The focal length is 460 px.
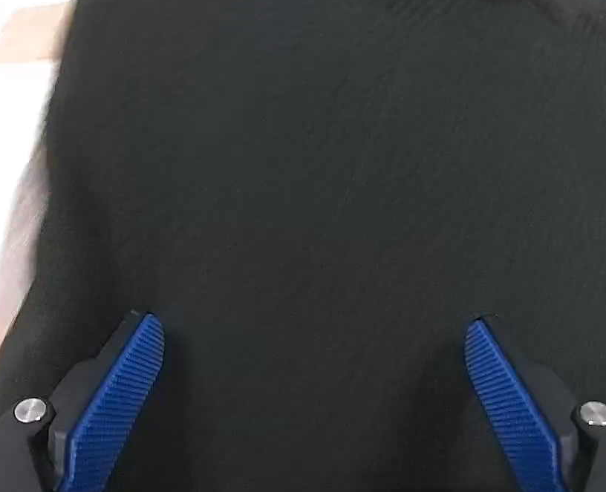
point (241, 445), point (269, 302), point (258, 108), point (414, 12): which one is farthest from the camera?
point (414, 12)

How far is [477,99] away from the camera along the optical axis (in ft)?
0.628

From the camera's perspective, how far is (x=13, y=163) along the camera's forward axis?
0.596ft

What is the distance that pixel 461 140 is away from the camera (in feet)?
0.585

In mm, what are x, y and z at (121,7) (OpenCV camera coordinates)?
(-93, -118, 197)

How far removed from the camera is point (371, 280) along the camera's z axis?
148mm

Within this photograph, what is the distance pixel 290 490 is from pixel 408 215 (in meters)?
0.099

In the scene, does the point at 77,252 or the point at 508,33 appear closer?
the point at 77,252

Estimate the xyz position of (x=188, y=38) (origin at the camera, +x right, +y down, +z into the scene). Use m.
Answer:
(-0.054, -0.096, 0.195)

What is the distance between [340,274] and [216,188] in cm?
5.3

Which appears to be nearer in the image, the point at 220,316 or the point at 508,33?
the point at 220,316

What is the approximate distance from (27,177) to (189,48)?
0.094 meters

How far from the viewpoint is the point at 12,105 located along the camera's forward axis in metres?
0.198

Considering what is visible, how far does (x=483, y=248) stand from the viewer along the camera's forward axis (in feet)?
0.509

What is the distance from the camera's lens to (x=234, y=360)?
13.3 cm

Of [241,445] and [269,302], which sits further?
[269,302]

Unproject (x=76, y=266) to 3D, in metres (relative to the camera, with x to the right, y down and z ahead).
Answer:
(-0.075, 0.008, 0.140)

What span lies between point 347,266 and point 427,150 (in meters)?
0.061

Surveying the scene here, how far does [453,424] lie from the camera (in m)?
0.126

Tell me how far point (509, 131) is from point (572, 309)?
0.083 m

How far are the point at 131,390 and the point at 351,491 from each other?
0.065 m

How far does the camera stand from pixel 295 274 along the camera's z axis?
14.7 centimetres

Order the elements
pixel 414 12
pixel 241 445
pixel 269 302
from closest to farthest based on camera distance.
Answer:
1. pixel 241 445
2. pixel 269 302
3. pixel 414 12
